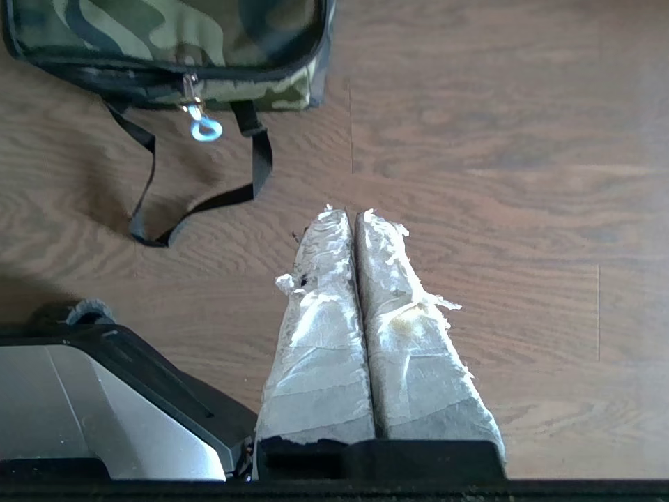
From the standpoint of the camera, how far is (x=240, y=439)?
0.423 m

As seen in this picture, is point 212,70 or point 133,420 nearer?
point 133,420

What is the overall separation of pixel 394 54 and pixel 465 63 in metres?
0.095

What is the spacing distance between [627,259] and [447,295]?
0.242 meters

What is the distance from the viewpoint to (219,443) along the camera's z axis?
15.38 inches

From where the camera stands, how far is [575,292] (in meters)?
0.612

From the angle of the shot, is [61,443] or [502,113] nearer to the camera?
[61,443]

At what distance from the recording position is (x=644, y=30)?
23.46 inches

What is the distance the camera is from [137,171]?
61.0 centimetres

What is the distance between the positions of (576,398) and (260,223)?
49.3 cm

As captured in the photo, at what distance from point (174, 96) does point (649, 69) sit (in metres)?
0.597

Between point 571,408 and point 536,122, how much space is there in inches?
15.34

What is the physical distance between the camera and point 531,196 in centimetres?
60.6

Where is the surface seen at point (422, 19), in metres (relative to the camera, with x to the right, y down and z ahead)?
(0.115, -0.305, 0.598)

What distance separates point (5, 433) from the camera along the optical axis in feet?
1.203

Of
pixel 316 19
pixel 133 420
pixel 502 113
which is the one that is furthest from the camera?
pixel 502 113

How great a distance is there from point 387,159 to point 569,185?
0.793 ft

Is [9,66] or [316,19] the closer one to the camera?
[316,19]

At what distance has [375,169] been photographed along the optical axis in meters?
0.607

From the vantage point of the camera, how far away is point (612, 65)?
59.8 cm

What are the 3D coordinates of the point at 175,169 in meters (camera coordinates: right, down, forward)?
(-0.220, -0.113, 0.609)

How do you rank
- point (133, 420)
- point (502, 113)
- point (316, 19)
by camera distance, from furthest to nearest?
point (502, 113) > point (316, 19) > point (133, 420)

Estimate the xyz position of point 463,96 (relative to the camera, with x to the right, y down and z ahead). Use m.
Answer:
(0.168, -0.204, 0.602)
